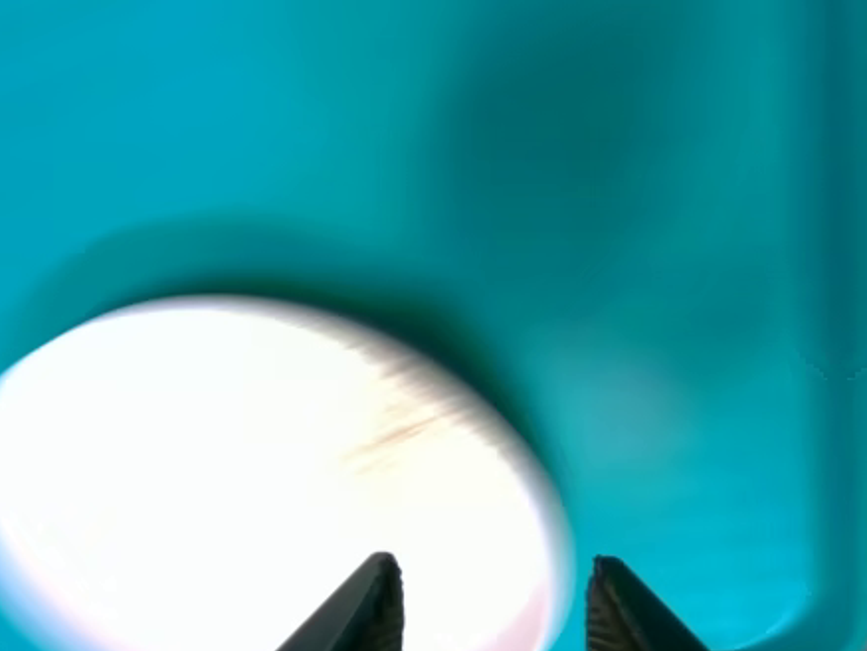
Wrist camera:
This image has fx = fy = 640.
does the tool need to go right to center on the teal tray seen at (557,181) Yes
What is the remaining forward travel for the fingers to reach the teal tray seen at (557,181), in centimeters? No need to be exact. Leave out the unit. 10
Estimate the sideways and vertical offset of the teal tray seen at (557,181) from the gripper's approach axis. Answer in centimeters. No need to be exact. 2 right; 4 up
